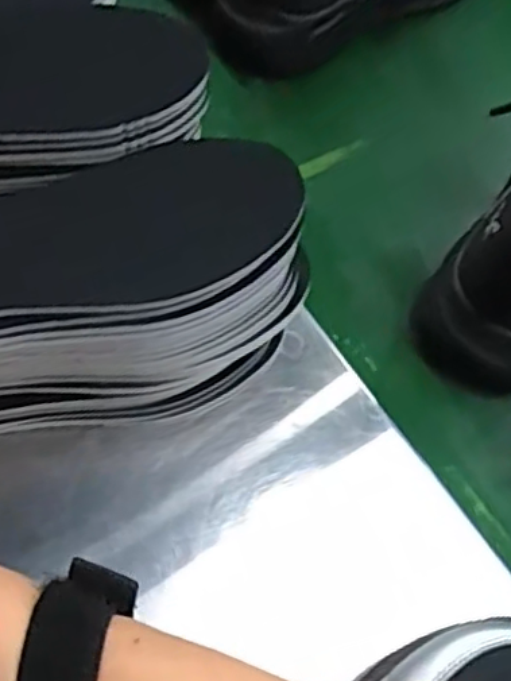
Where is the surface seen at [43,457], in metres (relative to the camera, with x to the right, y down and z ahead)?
(-0.109, 0.061, 0.393)

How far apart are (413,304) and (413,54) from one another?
0.642ft

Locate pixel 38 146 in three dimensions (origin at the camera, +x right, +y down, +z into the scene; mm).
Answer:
(-96, -82, 350)

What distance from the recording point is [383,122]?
1.807ft

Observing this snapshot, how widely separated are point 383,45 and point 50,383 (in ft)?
1.17

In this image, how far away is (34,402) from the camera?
0.36m

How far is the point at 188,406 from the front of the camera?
392 millimetres

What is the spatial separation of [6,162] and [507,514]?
11.95 inches

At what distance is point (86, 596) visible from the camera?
220 millimetres

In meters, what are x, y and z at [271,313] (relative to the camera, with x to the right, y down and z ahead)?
(0.005, -0.010, 0.372)

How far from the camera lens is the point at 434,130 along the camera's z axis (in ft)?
1.83

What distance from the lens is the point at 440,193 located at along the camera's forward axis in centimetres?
53.5

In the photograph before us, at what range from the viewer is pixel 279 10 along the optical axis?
533mm

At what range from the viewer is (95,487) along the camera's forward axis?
1.352 feet

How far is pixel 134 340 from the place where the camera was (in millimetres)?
331

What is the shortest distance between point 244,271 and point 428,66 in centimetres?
30.6

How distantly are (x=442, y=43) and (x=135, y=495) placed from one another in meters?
0.38
